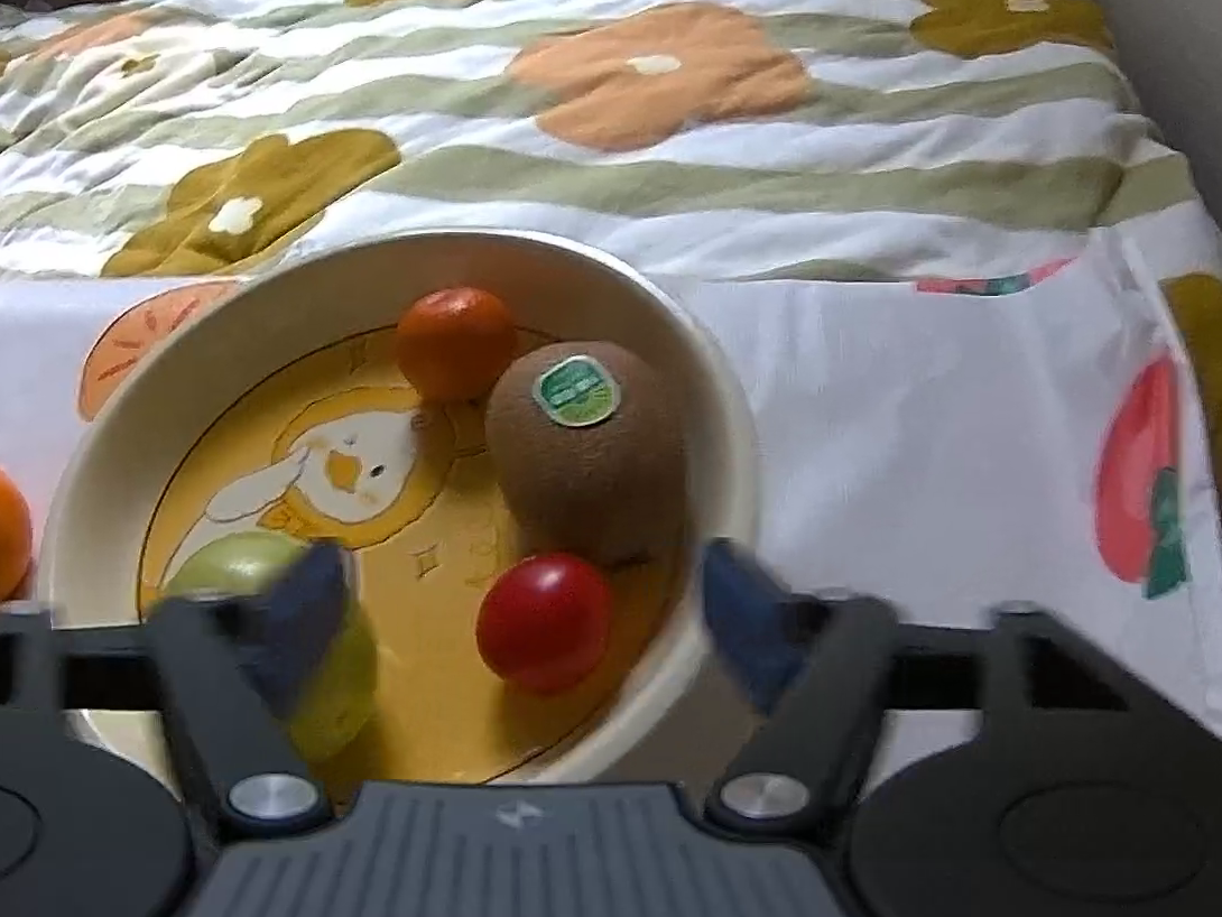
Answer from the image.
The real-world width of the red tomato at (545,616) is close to 29 millimeters.
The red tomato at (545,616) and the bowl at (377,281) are 148 millimeters apart.
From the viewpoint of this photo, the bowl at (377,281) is 287 millimeters away.
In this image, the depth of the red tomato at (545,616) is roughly 177 millimeters.
